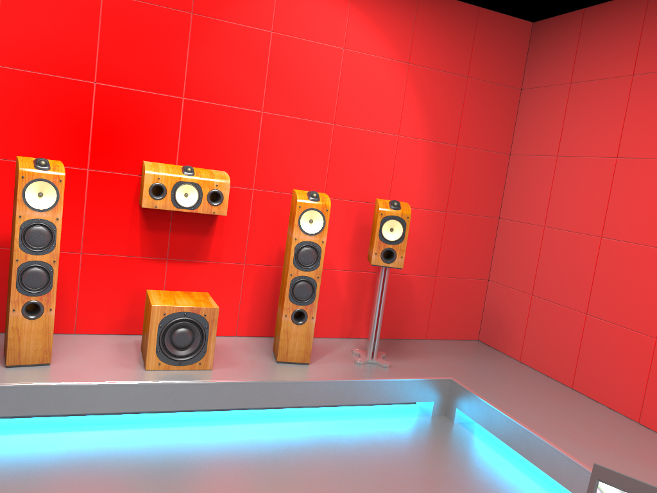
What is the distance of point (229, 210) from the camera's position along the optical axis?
145 inches

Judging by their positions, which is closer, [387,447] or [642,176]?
[387,447]

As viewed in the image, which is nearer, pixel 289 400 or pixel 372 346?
pixel 289 400

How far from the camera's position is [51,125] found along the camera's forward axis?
323 centimetres

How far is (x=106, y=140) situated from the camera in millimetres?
3345

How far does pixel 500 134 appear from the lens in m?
4.37

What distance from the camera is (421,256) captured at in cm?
428

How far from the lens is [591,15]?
3.79 m

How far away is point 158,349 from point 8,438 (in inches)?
30.8

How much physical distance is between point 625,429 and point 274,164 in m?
2.60

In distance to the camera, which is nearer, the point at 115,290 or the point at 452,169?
the point at 115,290

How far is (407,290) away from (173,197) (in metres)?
1.89

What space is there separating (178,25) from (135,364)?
6.50 ft

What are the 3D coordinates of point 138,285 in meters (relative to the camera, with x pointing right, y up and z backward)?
(-1.18, -0.24, -3.55)

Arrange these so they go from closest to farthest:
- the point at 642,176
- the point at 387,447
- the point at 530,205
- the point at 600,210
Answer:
1. the point at 387,447
2. the point at 642,176
3. the point at 600,210
4. the point at 530,205

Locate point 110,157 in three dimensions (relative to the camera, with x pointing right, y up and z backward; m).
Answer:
(-1.29, 0.53, -3.37)

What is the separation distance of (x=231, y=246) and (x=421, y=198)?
1.44 m

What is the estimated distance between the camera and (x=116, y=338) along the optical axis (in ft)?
11.4

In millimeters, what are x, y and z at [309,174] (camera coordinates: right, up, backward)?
(-128, 488, -3846)

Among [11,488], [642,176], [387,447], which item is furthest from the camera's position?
[642,176]

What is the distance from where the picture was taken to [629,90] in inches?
137

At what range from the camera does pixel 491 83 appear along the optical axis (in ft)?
14.0

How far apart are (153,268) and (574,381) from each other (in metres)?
2.79
